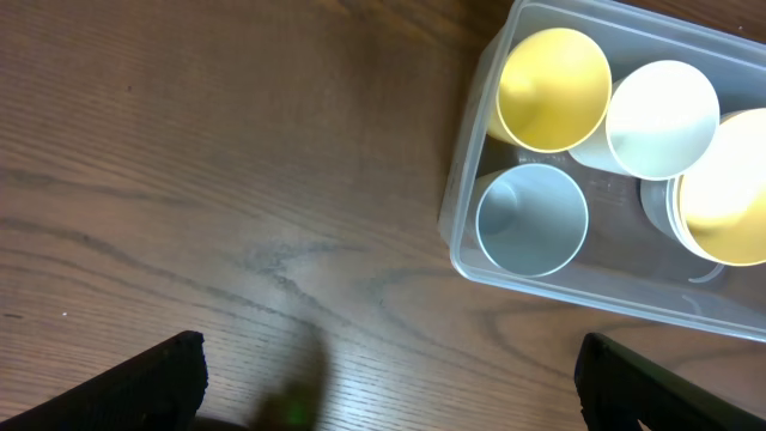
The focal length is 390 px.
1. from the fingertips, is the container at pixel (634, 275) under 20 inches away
yes
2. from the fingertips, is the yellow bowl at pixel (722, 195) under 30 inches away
yes
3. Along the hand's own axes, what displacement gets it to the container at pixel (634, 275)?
9.2 inches right / 5.4 inches down / 9.1 inches forward
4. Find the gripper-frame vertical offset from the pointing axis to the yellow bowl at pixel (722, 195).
2.3 inches down
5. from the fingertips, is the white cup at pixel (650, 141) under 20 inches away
yes
